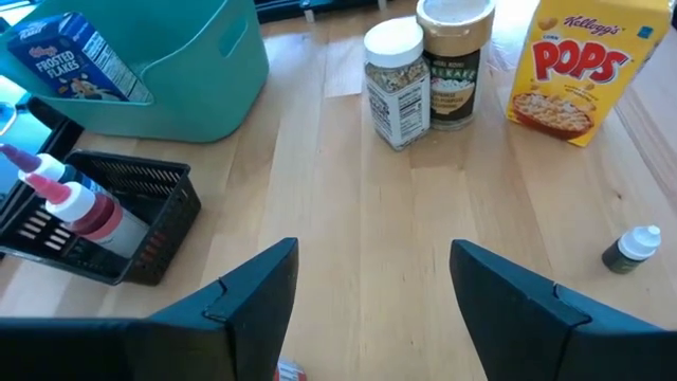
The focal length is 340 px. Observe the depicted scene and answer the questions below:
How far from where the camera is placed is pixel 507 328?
7.5 cm

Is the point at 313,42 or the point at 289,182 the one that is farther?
the point at 313,42

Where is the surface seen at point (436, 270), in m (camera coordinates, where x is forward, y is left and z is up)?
(0.264, -0.073, -0.059)

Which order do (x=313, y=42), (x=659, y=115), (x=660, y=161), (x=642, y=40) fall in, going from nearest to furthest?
(x=642, y=40)
(x=660, y=161)
(x=659, y=115)
(x=313, y=42)

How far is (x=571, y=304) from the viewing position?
65 millimetres

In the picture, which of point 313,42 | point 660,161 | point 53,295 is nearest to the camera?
point 660,161

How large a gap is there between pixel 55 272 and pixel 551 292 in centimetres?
42.6

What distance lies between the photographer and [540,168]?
0.294m

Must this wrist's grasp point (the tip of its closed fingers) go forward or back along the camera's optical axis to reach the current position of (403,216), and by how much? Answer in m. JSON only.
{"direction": "forward", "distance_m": 0.185}

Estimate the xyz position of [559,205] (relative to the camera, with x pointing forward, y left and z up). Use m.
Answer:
(0.273, -0.174, -0.009)

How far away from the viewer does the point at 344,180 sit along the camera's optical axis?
0.329 m

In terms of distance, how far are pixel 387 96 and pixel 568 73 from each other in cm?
13.8

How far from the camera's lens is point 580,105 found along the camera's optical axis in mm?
271

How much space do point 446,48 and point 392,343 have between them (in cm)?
22.3

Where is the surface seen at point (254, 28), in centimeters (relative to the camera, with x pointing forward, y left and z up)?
(39.0, 10.0, 19.0)

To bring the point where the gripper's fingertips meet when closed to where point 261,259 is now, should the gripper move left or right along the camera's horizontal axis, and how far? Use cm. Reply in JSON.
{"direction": "left", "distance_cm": 3.0}

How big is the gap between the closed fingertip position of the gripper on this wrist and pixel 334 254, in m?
0.182

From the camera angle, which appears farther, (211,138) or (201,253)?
(211,138)

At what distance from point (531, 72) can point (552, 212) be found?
0.115 metres

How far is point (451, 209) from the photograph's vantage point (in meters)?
0.290

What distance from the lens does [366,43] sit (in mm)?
263

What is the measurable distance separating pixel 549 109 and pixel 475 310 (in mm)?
267

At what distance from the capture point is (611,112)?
1.020 feet

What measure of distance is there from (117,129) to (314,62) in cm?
25.4

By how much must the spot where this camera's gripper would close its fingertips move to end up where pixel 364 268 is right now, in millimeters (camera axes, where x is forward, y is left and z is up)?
(167, -8, -41)

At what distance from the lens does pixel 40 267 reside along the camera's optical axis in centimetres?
34.3

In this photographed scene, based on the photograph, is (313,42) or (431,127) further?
(313,42)
